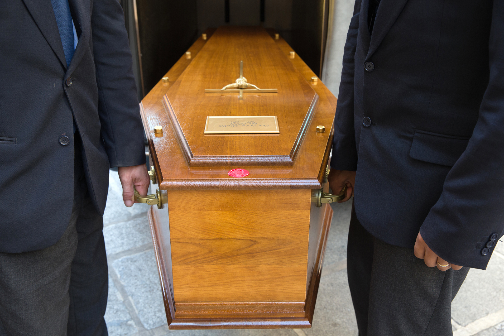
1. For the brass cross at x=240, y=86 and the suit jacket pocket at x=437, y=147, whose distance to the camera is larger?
brass cross
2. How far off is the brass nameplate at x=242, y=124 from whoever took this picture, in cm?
170.3
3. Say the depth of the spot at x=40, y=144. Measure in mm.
1325
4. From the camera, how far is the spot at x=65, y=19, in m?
1.348
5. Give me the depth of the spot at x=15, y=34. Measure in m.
1.262
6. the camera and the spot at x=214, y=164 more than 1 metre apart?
yes
